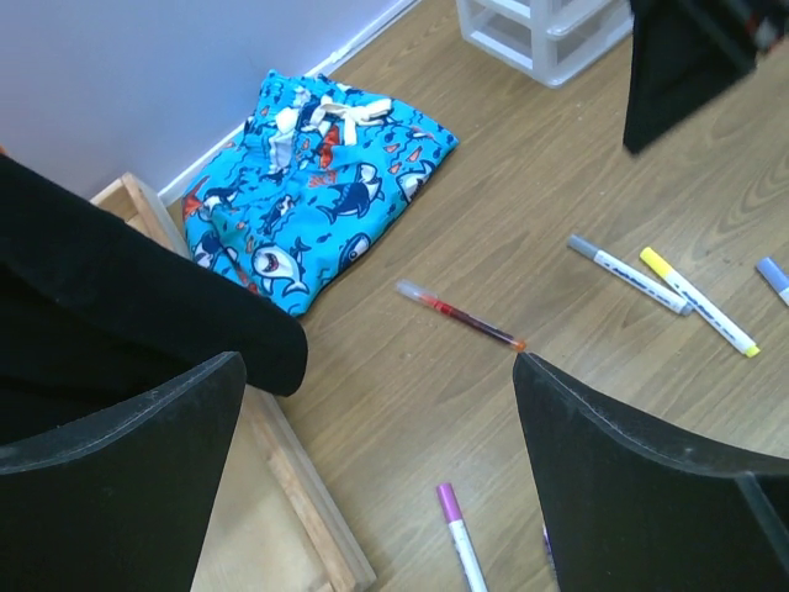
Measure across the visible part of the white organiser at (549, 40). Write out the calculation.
Real size ≈ 16.9 cm
Edge pixels: (474, 43), (615, 43)
Size in the image = 615 − 474 = 141 px
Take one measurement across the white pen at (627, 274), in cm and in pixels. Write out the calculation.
Real size ≈ 12.1 cm
Edge pixels: (570, 239), (690, 312)
Size in the image = √((690 − 570)² + (312 − 239)²) = 140 px
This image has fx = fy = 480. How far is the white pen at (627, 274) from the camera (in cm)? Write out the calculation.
Depth = focal length × real size ÷ size in the image = 480 × 12.1 ÷ 140 = 41.5 cm
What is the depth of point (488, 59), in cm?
60.3
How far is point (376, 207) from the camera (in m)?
0.51
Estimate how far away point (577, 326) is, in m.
0.43
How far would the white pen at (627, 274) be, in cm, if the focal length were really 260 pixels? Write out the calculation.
Depth = focal length × real size ÷ size in the image = 260 × 12.1 ÷ 140 = 22.5 cm
